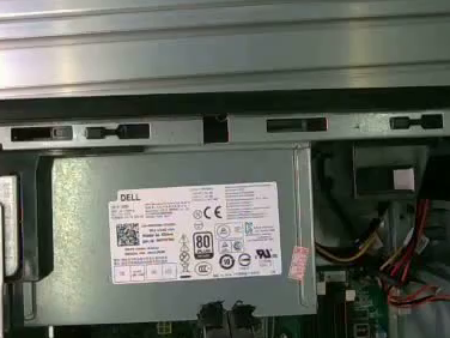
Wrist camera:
Determine the physical width of the power supply. Use cm.

approximately 7.6 centimetres

How long is the power supply from one end to the other? Use cm.

approximately 11.8 centimetres

distance from camera to the power supply? Use cm.

approximately 21.6 centimetres

